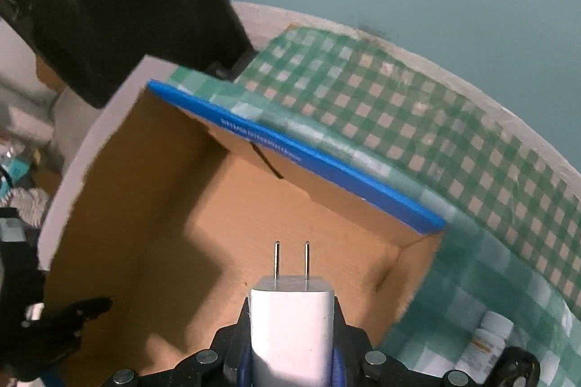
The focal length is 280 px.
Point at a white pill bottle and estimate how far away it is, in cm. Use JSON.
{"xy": [489, 340], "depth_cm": 16.9}
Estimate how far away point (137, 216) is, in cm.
24.1
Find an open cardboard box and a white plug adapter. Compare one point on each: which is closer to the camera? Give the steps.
Open cardboard box: pixel (194, 233), depth: about 26.6 cm
White plug adapter: pixel (290, 349), depth: about 8.4 cm
Compare the depths: 8.4 < 26.6
Closer: white plug adapter
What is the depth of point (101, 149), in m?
0.17
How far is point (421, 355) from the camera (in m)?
0.21
